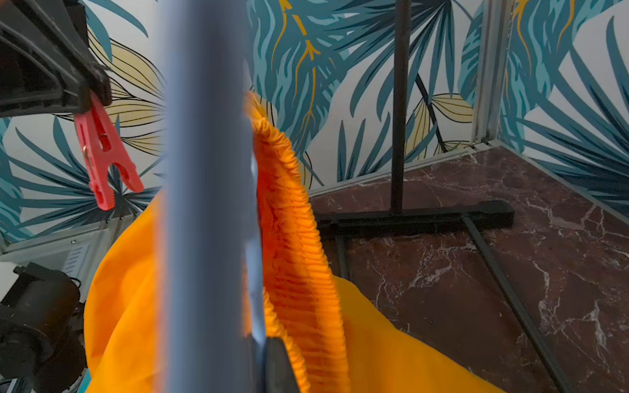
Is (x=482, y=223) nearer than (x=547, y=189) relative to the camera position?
Yes

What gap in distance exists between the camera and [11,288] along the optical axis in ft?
1.070

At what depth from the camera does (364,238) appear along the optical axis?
0.561m

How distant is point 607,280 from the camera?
477 millimetres

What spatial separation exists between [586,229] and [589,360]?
0.635 ft

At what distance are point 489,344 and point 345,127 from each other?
408 millimetres

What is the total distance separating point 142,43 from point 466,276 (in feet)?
1.886

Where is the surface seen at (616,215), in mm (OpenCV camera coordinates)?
(415, 19, 569)

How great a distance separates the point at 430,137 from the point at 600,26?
12.06 inches

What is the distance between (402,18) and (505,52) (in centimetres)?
38.8

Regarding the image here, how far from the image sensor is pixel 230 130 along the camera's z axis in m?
0.050

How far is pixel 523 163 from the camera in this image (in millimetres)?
663

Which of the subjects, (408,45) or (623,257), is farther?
(623,257)

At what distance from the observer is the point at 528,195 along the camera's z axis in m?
0.601

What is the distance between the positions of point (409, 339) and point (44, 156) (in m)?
0.652

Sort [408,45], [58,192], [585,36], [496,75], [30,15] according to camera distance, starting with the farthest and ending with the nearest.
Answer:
1. [496,75]
2. [58,192]
3. [585,36]
4. [408,45]
5. [30,15]

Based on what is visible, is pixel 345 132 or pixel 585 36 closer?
pixel 585 36

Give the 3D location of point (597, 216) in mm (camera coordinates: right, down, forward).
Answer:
(383, 20, 556)

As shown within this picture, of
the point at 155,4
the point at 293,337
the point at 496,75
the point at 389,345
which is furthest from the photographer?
the point at 496,75

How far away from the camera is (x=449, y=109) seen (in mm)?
747

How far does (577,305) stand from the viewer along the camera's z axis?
1.494 ft

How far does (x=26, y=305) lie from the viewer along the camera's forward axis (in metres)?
0.323

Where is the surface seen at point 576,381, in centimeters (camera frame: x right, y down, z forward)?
(24.2, 16.1, 39.5)
